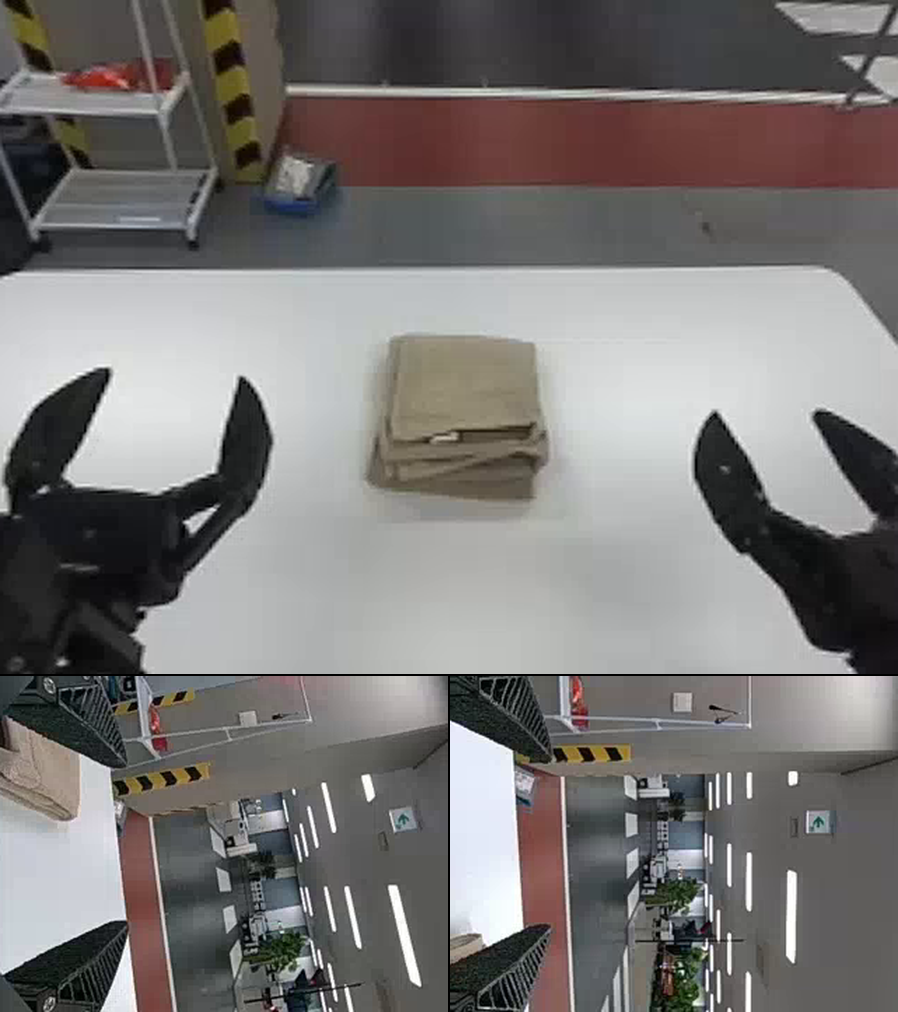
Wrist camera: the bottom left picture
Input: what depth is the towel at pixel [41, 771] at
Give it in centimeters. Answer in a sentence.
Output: The range from the camera to the towel at pixel [41, 771] is 38.4 centimeters.
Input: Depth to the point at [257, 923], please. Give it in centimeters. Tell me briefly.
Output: The point at [257, 923] is at a depth of 945.2 centimeters.
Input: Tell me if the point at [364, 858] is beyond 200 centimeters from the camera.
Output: Yes.
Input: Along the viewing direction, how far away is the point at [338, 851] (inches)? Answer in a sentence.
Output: Measured from the camera, the point at [338, 851] is 251.9 inches away.
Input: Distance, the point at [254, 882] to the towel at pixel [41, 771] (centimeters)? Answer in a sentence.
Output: Measured point to point, the point at [254, 882] and the towel at pixel [41, 771] are 1005.7 centimeters apart.
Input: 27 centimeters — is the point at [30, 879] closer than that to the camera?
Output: No.
